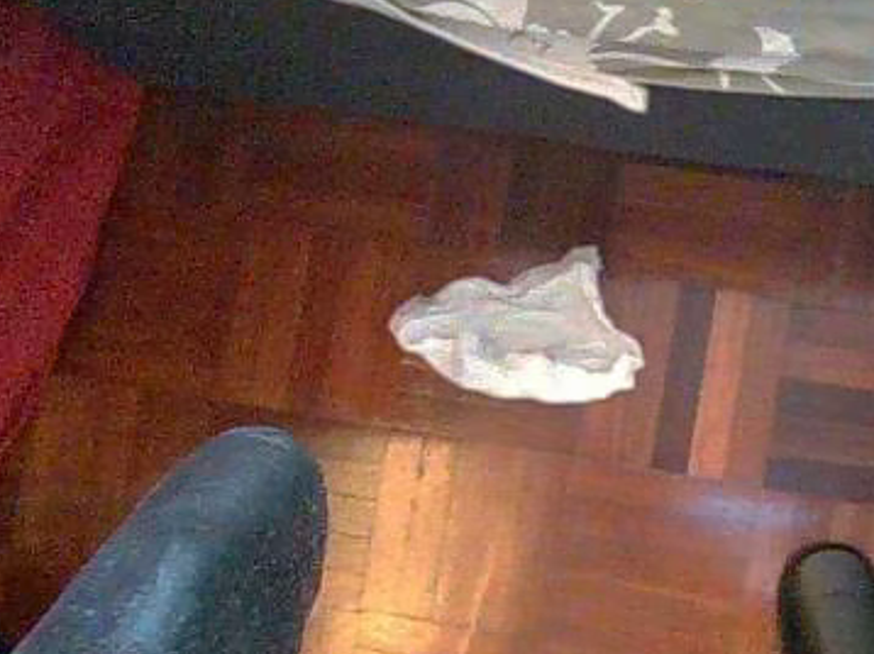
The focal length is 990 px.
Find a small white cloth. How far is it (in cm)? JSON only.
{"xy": [535, 337], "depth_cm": 67.0}
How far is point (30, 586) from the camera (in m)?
0.712
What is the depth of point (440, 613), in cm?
69.2
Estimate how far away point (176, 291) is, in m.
0.703
